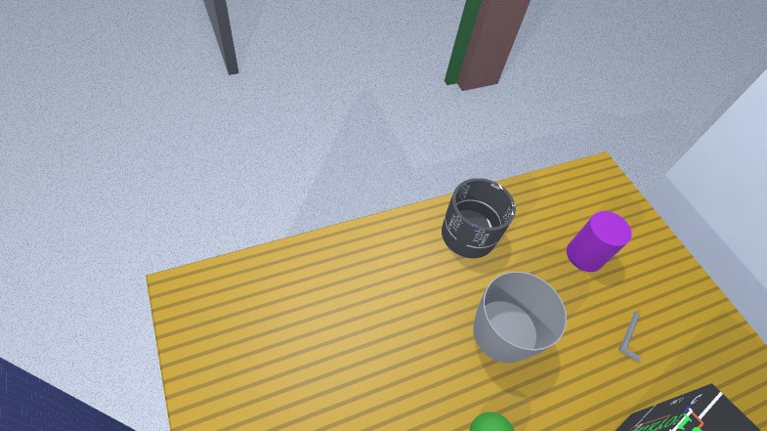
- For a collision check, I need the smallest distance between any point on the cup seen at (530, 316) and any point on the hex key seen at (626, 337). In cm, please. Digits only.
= 8.9
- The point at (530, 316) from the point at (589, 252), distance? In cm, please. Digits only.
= 10.1
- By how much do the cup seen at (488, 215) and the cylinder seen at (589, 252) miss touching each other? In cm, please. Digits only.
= 8.2
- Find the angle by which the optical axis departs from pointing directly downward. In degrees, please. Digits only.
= 35
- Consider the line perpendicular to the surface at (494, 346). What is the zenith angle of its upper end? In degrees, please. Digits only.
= 84
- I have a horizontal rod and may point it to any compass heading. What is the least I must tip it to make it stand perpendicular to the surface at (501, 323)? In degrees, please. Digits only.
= 90
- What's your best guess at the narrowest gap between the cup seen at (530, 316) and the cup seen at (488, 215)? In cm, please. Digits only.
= 4.9
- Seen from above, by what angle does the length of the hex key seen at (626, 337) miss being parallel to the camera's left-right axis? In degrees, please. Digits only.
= 56
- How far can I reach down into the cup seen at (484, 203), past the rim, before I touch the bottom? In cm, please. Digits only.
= 5.4
